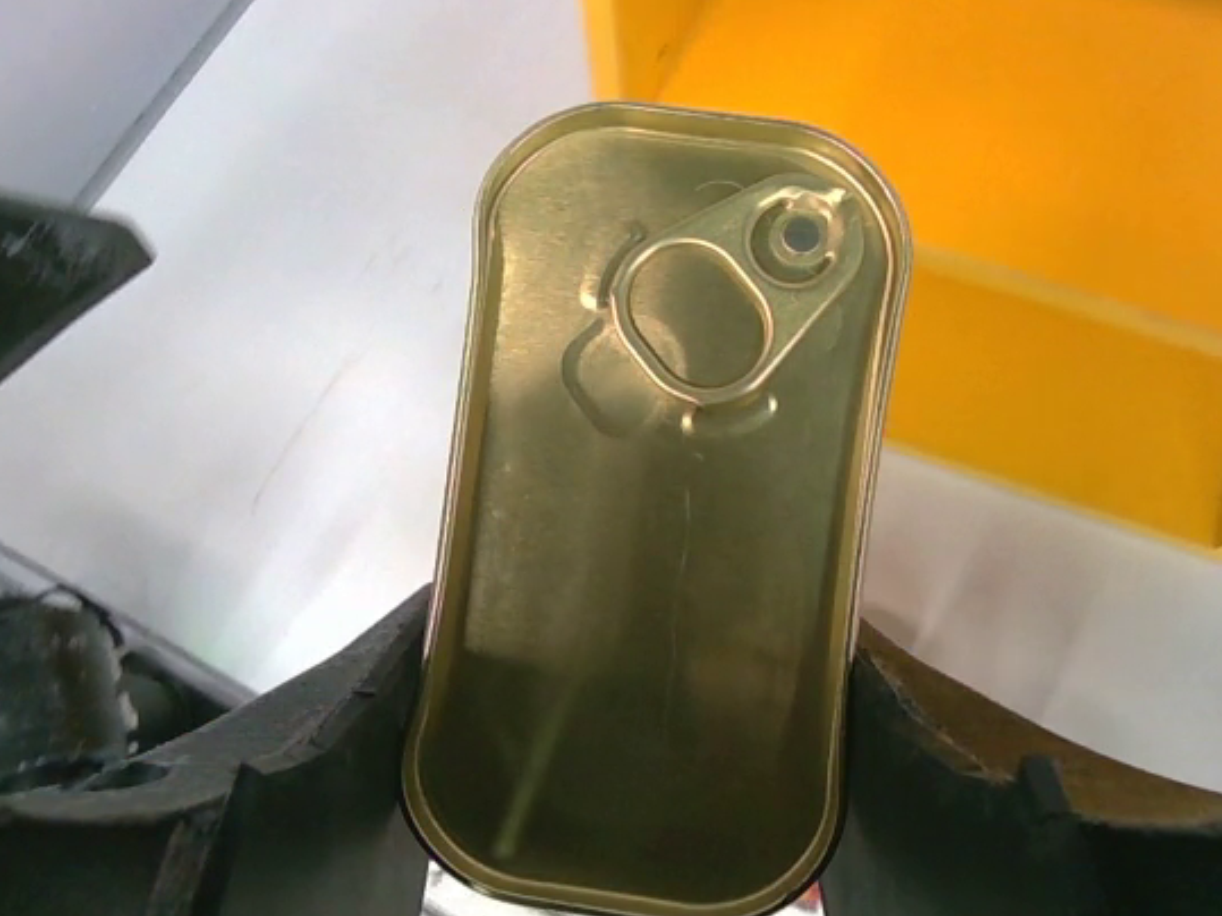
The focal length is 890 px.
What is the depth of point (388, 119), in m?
0.597
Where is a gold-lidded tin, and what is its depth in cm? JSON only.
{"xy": [663, 411], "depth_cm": 11.4}
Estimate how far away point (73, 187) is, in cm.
63.7
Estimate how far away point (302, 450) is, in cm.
53.0
